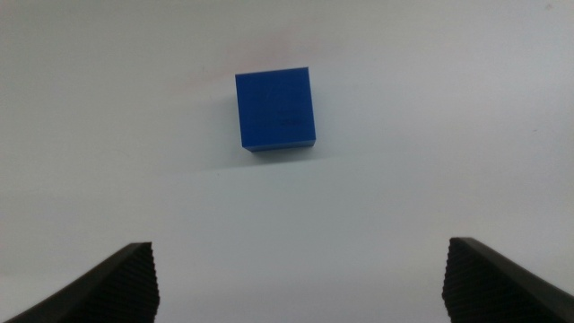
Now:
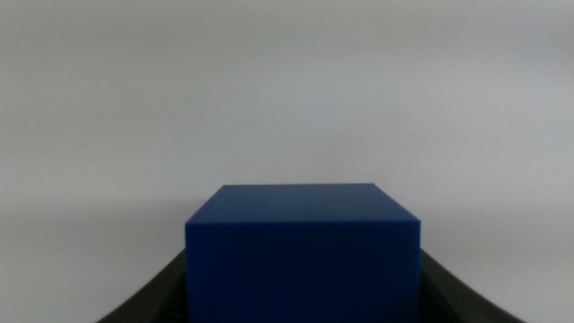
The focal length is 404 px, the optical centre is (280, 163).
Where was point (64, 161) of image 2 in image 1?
[126, 60]
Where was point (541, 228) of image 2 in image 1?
[416, 70]
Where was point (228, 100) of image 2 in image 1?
[220, 13]
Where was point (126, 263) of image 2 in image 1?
[168, 117]
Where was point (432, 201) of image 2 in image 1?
[348, 61]
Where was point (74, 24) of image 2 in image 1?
out of view
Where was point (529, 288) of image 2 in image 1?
[413, 108]
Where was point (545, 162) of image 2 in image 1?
[413, 31]
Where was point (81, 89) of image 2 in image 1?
[134, 16]
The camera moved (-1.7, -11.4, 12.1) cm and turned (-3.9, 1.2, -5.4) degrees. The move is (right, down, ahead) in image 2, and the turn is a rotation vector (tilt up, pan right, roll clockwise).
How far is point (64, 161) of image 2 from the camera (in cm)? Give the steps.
In image 1: (126, 60)
Lens distortion: small
Without the rotation = (126, 60) rotated by (3.9, -1.2, 5.4) degrees = (125, 14)
Disparity in y = 14 - 161 = -147 px
Pixels from centre = 14 - 163 = -149 px
Depth = (focal length * move down - pixels from centre * move ahead) / disparity = (404 * (-11.4) - (-149) * 12.1) / (-147) = (-4605.6 - (-1802.9)) / (-147) = -2802.7 / (-147) = 19.1 cm
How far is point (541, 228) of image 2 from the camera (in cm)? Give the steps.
In image 1: (416, 70)
Lens distortion: small
Without the rotation = (416, 70) rotated by (3.9, -1.2, 5.4) degrees = (418, 54)
Disparity in y = 54 - 228 = -174 px
Pixels from centre = 54 - 163 = -109 px
Depth = (focal length * move down - pixels from centre * move ahead) / disparity = (404 * (-11.4) - (-109) * 12.1) / (-174) = (-4605.6 - (-1318.9)) / (-174) = -3286.7 / (-174) = 18.9 cm
